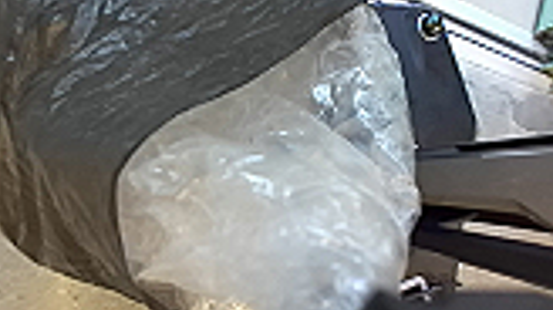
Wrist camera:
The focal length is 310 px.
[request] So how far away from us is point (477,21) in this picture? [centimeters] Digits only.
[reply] 99.7
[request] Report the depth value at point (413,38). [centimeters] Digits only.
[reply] 55.0
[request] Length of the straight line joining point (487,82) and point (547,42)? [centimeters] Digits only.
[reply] 31.9
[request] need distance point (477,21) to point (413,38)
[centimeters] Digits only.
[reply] 65.0
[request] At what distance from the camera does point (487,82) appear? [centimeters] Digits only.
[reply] 100.1
